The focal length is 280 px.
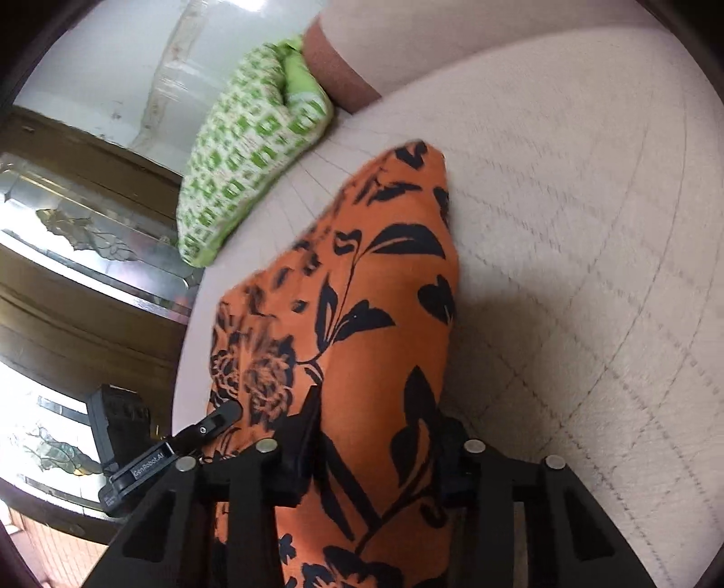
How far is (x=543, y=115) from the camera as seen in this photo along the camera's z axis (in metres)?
0.142

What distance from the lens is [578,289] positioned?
11.0 cm

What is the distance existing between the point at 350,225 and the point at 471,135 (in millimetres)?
150

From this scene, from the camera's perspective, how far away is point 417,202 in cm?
13.1

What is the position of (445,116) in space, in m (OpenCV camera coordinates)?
(0.080, -0.206, 0.222)

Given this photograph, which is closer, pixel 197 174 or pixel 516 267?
pixel 516 267

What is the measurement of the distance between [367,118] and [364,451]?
1.431ft

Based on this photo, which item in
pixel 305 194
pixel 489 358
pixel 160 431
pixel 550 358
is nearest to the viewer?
pixel 550 358

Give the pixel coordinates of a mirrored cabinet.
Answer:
[91,234]

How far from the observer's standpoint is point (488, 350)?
0.439 ft

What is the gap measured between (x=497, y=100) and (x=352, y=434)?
29.0 cm

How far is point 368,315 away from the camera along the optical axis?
0.332 ft

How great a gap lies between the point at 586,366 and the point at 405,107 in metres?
0.354

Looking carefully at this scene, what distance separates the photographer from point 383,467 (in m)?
0.078

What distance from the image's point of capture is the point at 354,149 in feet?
1.066

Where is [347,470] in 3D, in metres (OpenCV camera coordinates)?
(-0.006, 0.047, 0.077)

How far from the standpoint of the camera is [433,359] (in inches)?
3.87

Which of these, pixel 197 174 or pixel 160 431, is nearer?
pixel 197 174
